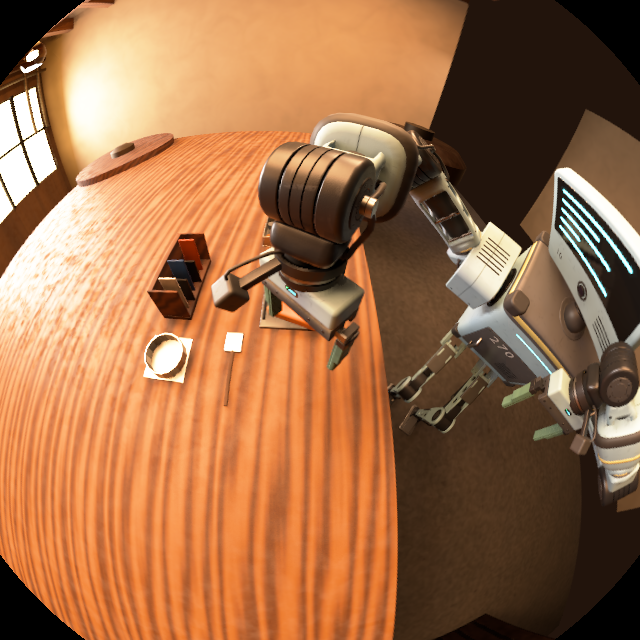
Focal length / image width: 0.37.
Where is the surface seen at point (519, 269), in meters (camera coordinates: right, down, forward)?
(0.475, -0.120, 0.421)

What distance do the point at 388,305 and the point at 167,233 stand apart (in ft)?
5.134

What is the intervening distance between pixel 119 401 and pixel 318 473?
51.0cm

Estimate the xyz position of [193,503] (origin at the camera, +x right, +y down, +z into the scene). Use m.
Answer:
(-0.264, 0.384, 0.346)

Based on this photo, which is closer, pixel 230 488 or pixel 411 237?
pixel 230 488

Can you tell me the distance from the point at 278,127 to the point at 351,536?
10.789 feet

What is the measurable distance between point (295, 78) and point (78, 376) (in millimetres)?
3029

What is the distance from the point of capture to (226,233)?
0.777m

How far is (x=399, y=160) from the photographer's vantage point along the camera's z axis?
176 millimetres

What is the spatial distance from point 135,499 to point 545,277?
1.035 metres

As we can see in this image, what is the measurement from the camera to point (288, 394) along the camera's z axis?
0.515 m

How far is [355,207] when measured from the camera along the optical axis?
145 mm

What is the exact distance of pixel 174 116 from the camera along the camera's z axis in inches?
69.16

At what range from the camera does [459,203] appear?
37.0 centimetres

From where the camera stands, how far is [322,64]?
4.837 feet

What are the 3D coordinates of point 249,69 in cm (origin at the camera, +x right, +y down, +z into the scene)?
(-75.4, -267.8, 145.8)

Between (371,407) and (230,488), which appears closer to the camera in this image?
(230,488)

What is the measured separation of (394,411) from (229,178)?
64.44 inches

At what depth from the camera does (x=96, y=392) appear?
16.37 inches

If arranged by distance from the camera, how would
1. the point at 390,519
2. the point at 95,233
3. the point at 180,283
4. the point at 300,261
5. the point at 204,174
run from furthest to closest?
1. the point at 204,174
2. the point at 95,233
3. the point at 180,283
4. the point at 390,519
5. the point at 300,261

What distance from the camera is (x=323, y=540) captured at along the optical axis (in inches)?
13.54

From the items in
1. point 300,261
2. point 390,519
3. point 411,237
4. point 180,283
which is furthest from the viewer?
point 411,237
